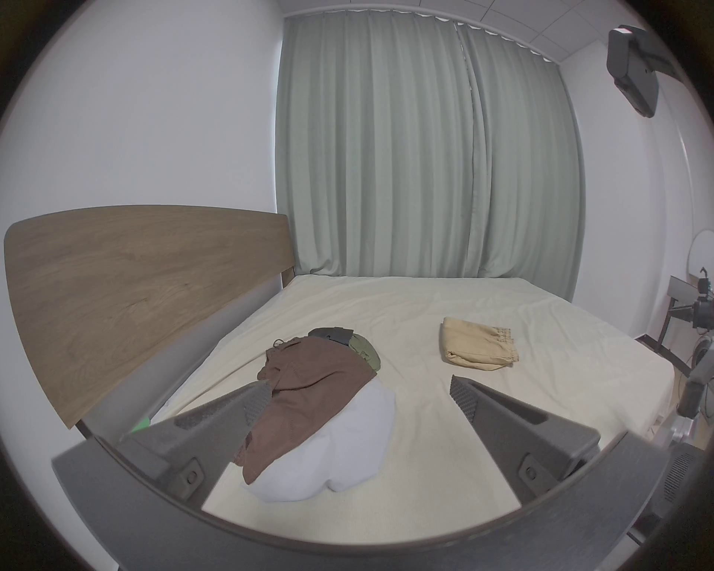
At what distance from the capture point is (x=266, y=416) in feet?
0.995

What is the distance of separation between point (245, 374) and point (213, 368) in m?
0.113

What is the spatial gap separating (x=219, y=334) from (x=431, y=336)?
2.684ft

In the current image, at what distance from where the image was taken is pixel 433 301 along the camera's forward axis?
3.219 ft

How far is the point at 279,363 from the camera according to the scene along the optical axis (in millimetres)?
453

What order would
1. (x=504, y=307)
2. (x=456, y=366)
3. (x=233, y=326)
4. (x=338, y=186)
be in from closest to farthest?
(x=456, y=366), (x=233, y=326), (x=504, y=307), (x=338, y=186)

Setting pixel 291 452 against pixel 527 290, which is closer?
pixel 291 452

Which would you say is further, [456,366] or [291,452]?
[456,366]

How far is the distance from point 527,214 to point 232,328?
2.200 metres

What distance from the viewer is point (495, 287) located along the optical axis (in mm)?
1196

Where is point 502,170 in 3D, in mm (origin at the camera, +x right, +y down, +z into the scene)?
(1157, -915, 1152)

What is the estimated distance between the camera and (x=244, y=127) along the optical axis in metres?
0.791

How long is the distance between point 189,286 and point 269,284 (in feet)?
1.944

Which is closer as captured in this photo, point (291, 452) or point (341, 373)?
point (291, 452)

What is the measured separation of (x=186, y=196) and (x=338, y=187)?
99.8 cm

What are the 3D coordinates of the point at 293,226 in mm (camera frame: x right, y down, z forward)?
(-462, -438, 1348)

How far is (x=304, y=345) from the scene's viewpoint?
0.526m

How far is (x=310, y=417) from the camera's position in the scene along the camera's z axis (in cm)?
31.9

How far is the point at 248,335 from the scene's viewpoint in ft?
2.064

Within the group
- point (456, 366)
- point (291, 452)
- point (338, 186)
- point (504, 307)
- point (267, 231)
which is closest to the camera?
point (291, 452)

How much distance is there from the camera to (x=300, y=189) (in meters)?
1.261

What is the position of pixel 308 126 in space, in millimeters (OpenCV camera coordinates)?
(-347, -1152, 1125)

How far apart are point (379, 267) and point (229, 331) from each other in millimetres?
1097
